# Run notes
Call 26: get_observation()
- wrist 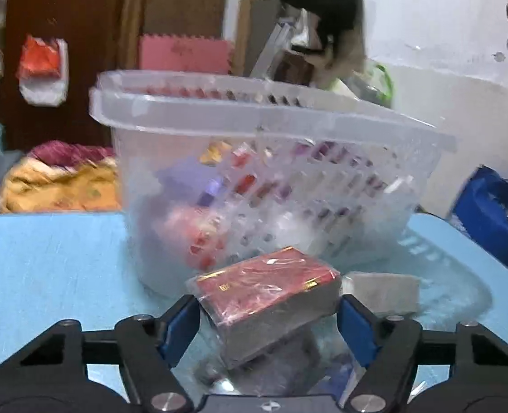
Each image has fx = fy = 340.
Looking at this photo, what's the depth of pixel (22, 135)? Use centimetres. 196.2 centimeters
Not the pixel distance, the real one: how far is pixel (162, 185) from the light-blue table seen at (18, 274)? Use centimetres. 14.0 centimeters
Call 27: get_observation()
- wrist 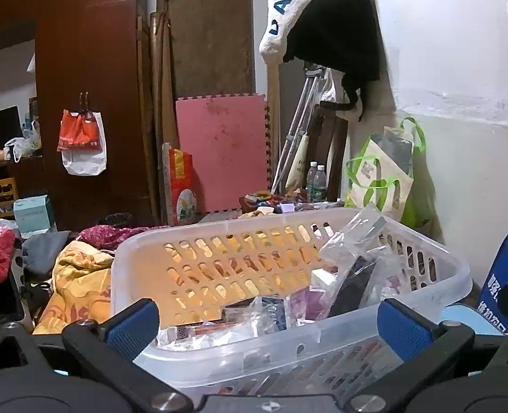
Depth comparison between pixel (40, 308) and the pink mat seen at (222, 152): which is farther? The pink mat seen at (222, 152)
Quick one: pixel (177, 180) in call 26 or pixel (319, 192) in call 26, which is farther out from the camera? Pixel (319, 192) in call 26
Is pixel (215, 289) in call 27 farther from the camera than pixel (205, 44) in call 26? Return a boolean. False
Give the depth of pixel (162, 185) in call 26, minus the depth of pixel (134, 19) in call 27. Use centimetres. -179.7 centimeters
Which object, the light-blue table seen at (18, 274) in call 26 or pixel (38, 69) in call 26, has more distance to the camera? Pixel (38, 69) in call 26
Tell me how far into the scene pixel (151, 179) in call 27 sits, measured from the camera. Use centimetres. 242.2 centimeters
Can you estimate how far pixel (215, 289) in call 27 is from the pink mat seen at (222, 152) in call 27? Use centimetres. 251.7 centimeters
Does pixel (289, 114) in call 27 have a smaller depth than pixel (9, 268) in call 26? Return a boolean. False
